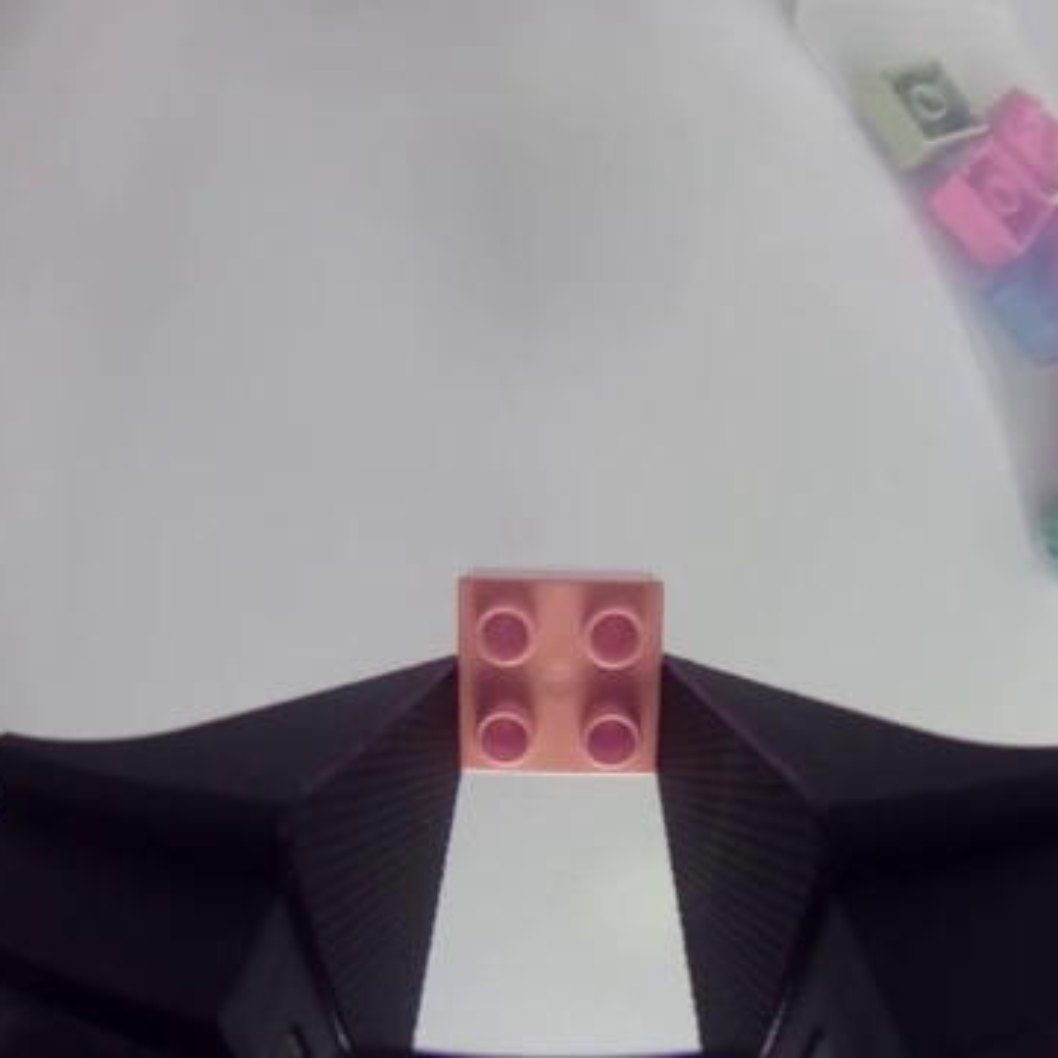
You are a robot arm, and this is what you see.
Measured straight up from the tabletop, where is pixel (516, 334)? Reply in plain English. It's 0.0 cm up.
